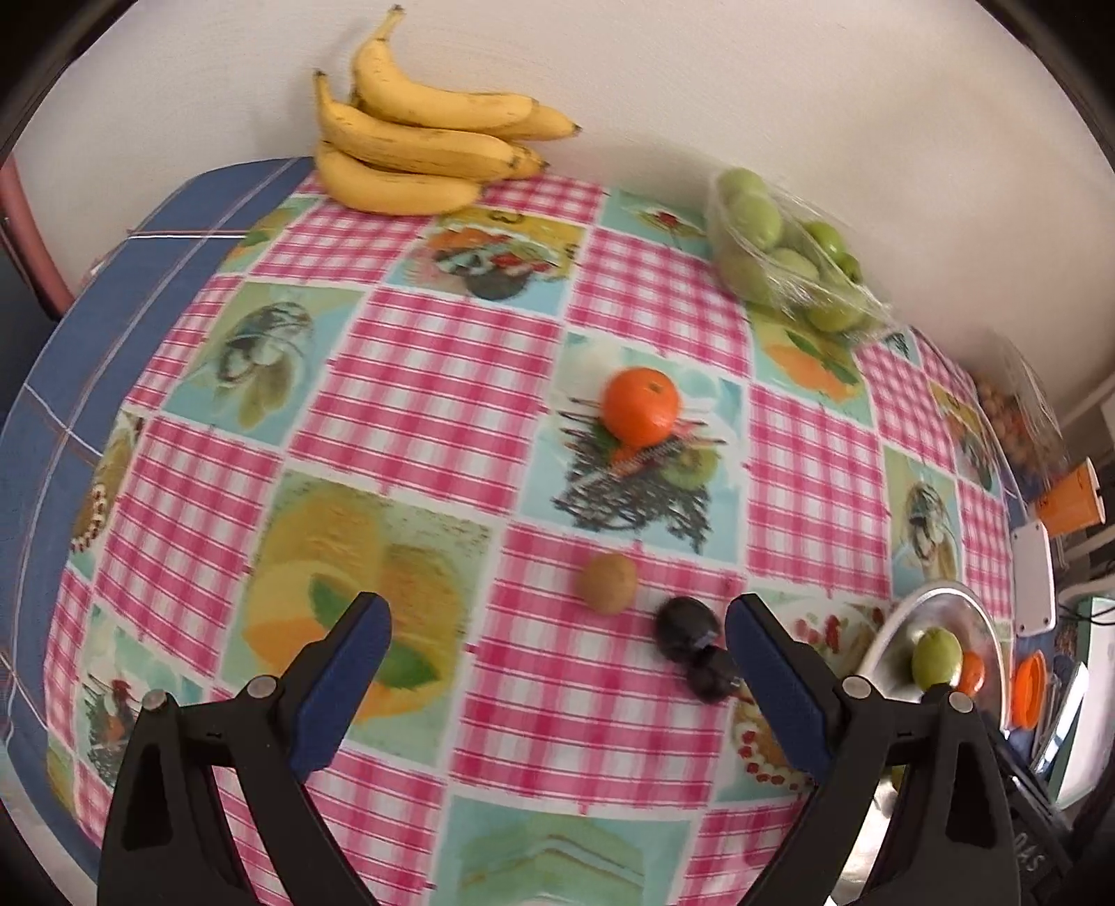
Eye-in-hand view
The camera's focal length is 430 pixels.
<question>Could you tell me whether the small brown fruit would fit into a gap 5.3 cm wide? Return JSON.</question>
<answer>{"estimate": true}</answer>
